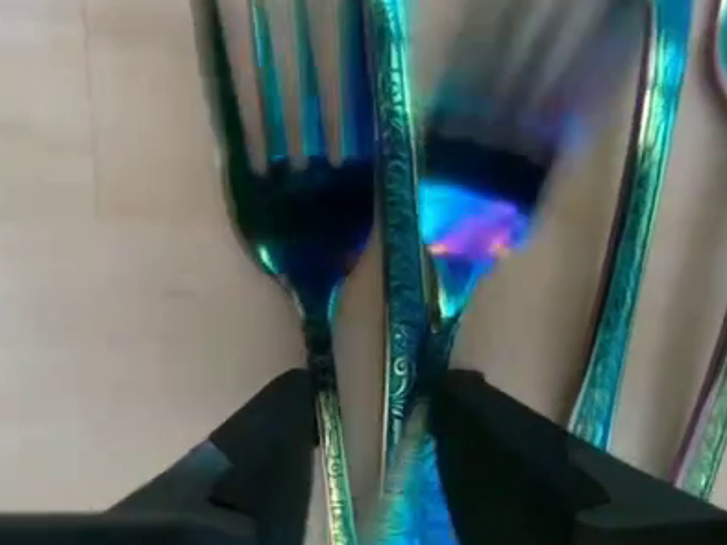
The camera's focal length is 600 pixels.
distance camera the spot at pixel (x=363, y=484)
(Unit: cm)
Roughly 9.8 cm.
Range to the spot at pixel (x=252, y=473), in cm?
The spot at pixel (x=252, y=473) sits about 6.4 cm away.
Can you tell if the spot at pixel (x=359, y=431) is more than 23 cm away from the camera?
No.
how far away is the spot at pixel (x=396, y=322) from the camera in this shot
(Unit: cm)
The depth is 9.1 cm.
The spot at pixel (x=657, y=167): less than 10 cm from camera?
Yes.
